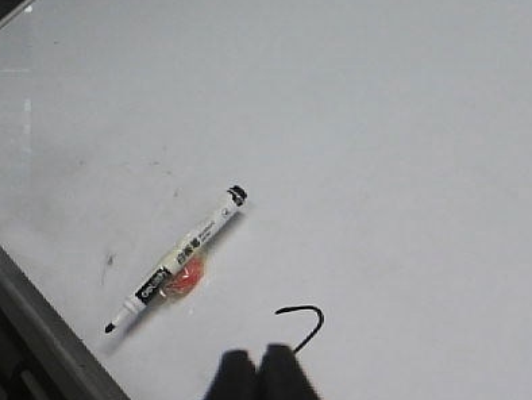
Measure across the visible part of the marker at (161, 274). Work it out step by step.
Actual size ~ 13.3 cm
Edges: (107, 331), (242, 191)
Size in pixels = sqrt((242 - 107)**2 + (331 - 191)**2) = 194 px
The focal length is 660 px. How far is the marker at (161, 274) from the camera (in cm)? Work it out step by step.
Distance from the camera = focal length * actual size / size in pixels = 660 * 13.3 / 194 = 45.2 cm
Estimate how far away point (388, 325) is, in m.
0.381
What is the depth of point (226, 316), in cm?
43.4
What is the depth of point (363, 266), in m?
0.411
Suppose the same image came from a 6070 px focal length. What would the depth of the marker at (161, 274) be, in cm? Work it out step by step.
Distance from the camera = focal length * actual size / size in pixels = 6070 * 13.3 / 194 = 416.1 cm
